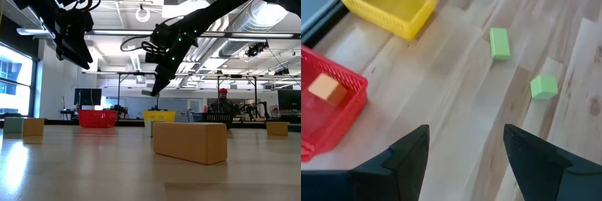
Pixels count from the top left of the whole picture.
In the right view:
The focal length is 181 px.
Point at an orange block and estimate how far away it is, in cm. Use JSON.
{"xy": [326, 88], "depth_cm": 24.1}
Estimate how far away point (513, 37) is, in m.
0.352
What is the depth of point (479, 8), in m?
0.369
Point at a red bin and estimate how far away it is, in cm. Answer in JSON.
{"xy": [323, 106], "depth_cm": 26.4}
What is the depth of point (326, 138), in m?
0.205
